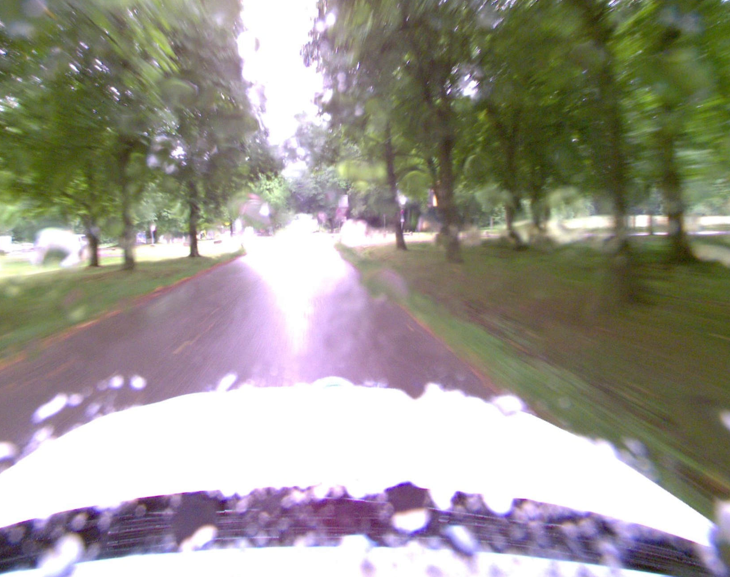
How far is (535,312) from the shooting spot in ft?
29.2

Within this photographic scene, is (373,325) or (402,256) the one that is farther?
(402,256)

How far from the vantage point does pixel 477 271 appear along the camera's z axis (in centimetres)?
1428

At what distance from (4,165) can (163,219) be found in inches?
2111

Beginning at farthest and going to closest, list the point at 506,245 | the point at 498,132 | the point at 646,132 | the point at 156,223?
the point at 156,223 > the point at 506,245 > the point at 498,132 > the point at 646,132

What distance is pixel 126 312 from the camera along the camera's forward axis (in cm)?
764

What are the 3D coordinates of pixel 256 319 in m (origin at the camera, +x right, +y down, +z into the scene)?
(-1.82, 0.49, 7.00)

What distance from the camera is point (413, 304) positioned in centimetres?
920

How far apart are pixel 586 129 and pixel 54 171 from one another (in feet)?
71.6

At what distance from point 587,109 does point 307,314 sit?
57.1 ft

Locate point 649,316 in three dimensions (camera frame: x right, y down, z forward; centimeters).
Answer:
(428, 35, 748)

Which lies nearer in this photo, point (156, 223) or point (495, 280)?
point (495, 280)

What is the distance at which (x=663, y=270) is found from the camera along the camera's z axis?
12.7 m

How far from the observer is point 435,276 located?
48.8ft

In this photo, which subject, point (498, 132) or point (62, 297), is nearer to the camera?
point (62, 297)

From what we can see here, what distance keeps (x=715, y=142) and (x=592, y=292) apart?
9813 mm

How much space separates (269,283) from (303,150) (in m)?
13.1

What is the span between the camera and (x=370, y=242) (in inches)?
1411

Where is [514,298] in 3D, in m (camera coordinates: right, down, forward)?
(3.16, 0.15, 10.12)

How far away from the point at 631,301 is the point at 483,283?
4091 millimetres

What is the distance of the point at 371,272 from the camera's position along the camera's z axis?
14.8 m

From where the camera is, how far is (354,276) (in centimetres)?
1346

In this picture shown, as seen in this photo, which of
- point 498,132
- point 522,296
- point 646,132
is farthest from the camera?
point 498,132
